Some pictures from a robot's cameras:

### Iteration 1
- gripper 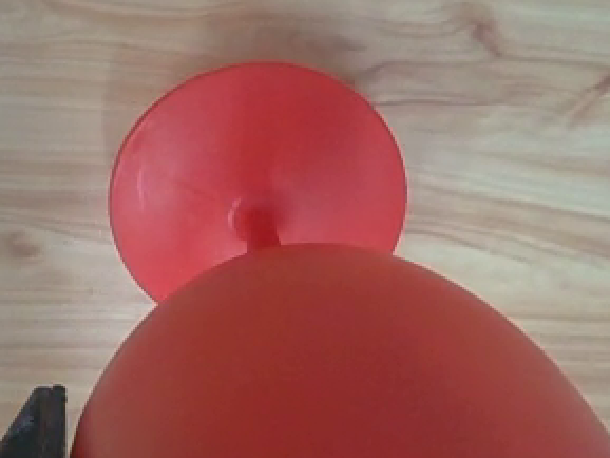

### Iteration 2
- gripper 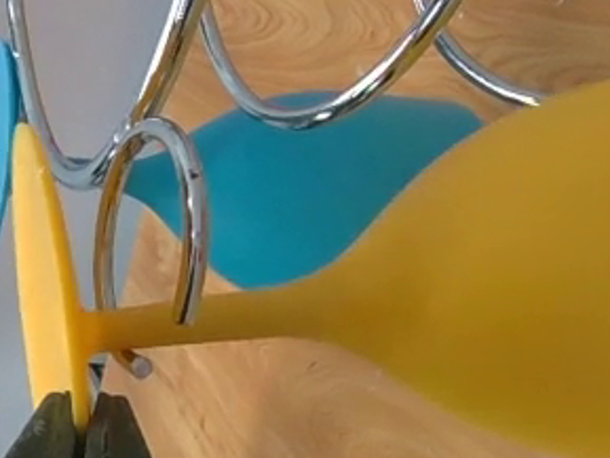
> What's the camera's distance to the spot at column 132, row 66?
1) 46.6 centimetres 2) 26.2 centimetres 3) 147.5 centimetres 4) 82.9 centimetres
4
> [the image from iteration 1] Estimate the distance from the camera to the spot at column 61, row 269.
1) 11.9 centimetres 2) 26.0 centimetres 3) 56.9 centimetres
2
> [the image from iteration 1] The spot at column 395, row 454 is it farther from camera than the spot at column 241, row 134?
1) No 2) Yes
1
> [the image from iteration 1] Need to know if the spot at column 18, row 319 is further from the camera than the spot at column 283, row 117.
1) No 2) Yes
2
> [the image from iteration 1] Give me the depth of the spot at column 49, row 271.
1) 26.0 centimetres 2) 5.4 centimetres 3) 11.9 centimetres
1
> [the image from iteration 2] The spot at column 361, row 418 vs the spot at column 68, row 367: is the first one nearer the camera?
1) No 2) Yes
1
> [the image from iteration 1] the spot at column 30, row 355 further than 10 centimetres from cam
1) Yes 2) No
1
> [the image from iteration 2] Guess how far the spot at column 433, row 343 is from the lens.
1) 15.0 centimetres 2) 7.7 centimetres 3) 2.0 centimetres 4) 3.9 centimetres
1
